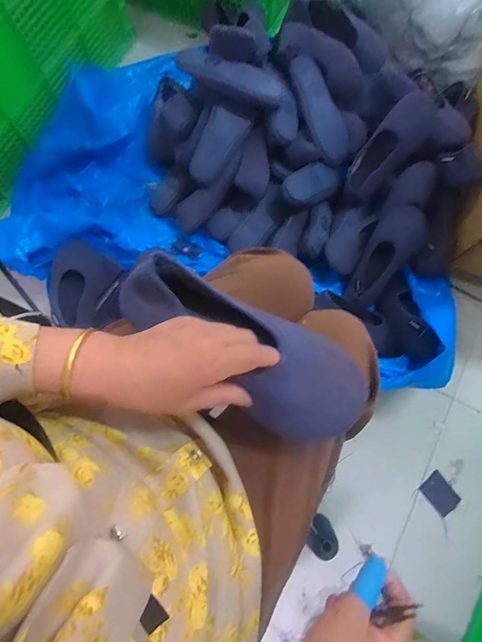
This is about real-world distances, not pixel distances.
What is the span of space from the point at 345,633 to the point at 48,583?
25.7 centimetres

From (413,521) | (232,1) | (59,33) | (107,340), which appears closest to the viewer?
(107,340)

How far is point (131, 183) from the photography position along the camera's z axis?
0.991m

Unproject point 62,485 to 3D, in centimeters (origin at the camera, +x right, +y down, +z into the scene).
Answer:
(-9.5, 8.8, 19.7)

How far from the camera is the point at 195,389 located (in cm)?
28.5

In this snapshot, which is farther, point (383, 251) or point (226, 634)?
point (383, 251)

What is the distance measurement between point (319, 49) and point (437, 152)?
0.359m

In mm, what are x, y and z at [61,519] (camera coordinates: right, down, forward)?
(-88, 97, 180)

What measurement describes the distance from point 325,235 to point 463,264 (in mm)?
333

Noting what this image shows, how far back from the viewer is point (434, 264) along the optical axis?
0.829m

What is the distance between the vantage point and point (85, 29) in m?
0.960

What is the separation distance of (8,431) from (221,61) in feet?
2.912

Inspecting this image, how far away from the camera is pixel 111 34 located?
1.050 m

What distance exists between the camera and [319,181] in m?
0.889

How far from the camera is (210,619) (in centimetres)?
28.5

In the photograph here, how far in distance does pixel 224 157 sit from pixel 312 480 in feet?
2.403

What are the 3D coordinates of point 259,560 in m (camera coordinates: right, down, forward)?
(0.017, 0.221, 0.339)

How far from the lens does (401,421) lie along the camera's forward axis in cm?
88.1

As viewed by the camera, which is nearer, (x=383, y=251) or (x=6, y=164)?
(x=383, y=251)

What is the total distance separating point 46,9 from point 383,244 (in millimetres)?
943

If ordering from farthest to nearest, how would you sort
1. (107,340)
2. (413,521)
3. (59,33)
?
(59,33)
(413,521)
(107,340)

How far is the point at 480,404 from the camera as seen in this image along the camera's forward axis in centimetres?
87.0

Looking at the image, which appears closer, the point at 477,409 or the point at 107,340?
the point at 107,340
